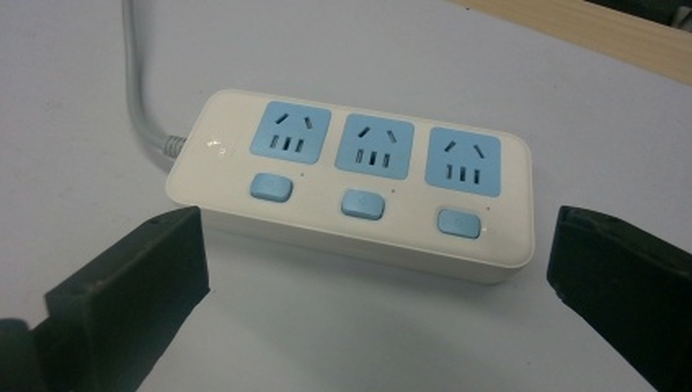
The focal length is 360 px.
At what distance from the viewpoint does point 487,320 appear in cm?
16.0

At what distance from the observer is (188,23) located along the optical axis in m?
0.264

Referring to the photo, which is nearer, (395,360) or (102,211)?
(395,360)

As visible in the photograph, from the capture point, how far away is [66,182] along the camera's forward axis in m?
0.198

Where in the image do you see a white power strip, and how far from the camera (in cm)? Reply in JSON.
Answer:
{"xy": [359, 185], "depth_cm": 16.0}

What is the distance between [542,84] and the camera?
231mm

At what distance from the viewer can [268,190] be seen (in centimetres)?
15.7

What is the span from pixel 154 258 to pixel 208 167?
103mm

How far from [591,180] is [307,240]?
16.1cm

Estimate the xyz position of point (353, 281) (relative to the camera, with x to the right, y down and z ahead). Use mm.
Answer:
(4, 41, 170)

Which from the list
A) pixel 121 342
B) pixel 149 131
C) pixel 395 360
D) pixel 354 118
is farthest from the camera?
pixel 149 131

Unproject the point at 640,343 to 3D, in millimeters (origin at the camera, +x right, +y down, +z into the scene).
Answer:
(58, 29, 70)

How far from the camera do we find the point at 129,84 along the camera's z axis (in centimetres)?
23.0

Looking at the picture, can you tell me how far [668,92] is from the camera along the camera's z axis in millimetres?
227

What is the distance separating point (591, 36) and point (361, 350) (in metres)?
0.303

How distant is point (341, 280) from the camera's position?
17.0 centimetres

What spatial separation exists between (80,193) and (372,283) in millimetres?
167

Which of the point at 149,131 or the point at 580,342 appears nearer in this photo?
the point at 580,342
